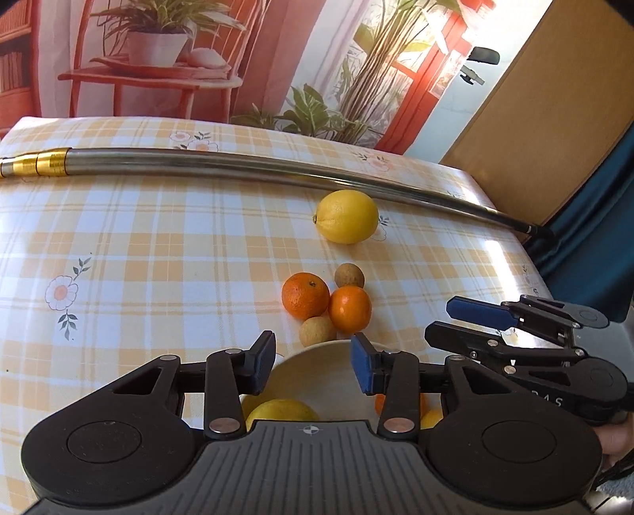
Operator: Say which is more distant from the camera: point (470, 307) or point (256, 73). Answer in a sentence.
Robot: Point (256, 73) is further.
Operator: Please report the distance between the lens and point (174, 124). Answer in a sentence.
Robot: The depth is 0.333 m.
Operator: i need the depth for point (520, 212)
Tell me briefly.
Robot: Looks like 0.592 m.
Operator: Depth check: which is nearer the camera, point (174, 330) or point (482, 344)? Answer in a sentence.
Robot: Point (482, 344) is closer to the camera.
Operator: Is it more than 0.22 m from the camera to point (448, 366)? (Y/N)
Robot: N
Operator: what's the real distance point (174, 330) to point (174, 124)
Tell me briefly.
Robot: Approximately 0.289 m.
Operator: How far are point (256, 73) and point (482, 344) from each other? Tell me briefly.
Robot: Close to 0.668 m.
